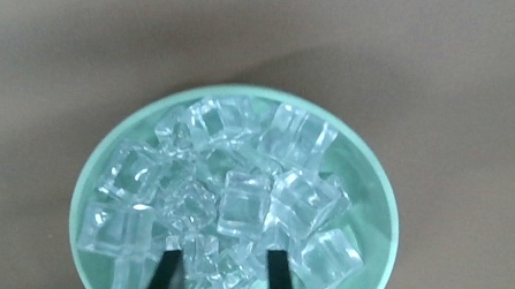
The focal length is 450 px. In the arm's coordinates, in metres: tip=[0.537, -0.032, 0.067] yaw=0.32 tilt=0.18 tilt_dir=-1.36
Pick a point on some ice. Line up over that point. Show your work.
Ice: pixel (244, 202)
Where the gripper would land: (230, 223)
Error right in the picture ~ 0.007 m
Error up in the picture ~ 0.010 m
Picture right, in the arm's axes = (cos(yaw), sin(yaw)) = (cos(0.32), sin(0.32)) = (0.949, 0.315)
Picture up, in the arm's axes = (-sin(yaw), cos(yaw)) = (-0.315, 0.949)
Move = error right * picture right + error up * picture up = 0.007 * (0.949, 0.315) + 0.010 * (-0.315, 0.949) = (0.003, 0.012) m
New position = tip + move = (0.537, -0.032) + (0.003, 0.012) = (0.540, -0.020) m
Distance to move = sqrt(0.003**2 + 0.012**2) = 0.012 m
Lined up before the move (within 0.02 m)? 0.012 < 0.02, so yes
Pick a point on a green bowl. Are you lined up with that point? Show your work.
Green bowl: pixel (375, 225)
Where the gripper would land: (230, 223)
Error right in the picture ~ 0.061 m
Error up in the picture ~ 0.005 m
Picture right, in the arm's axes = (cos(yaw), sin(yaw)) = (cos(0.32), sin(0.32)) = (0.949, 0.315)
Picture up, in the arm's axes = (-sin(yaw), cos(yaw)) = (-0.315, 0.949)
Move = error right * picture right + error up * picture up = 0.061 * (0.949, 0.315) + 0.005 * (-0.315, 0.949) = (0.056, 0.024) m
New position = tip + move = (0.537, -0.032) + (0.056, 0.024) = (0.593, -0.008) m
Distance to move = sqrt(0.056**2 + 0.024**2) = 0.061 m
Lined up (within 0.02 m)? 0.061 >= 0.02, so no
